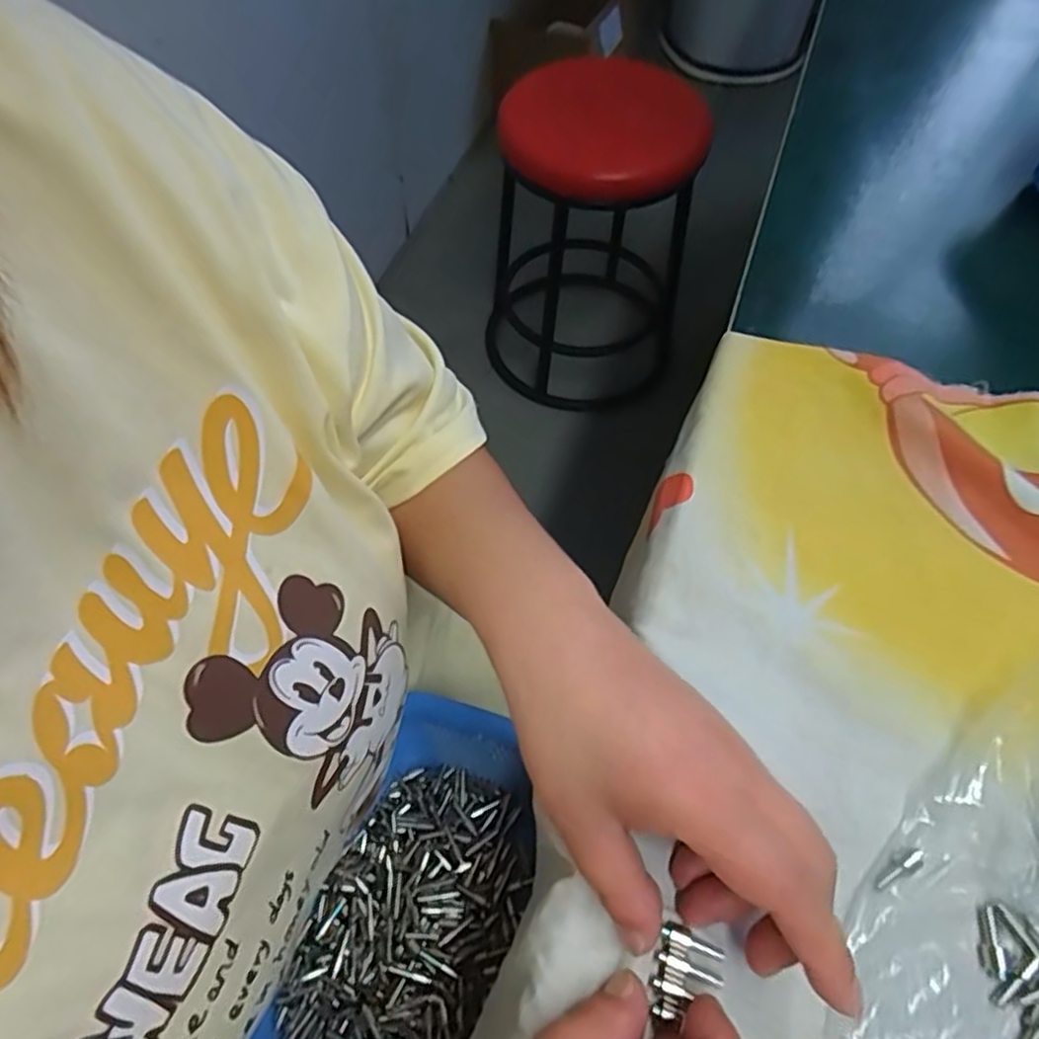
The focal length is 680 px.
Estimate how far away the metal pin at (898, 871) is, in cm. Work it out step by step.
Edge pixels: (873, 880), (923, 853)
Actual size ≈ 2.1 cm
Size in the image = √((923 − 873)² + (880 − 853)²) = 57 px
Depth = focal length × actual size / size in the image = 680 × 2.1 / 57 = 25.1 cm
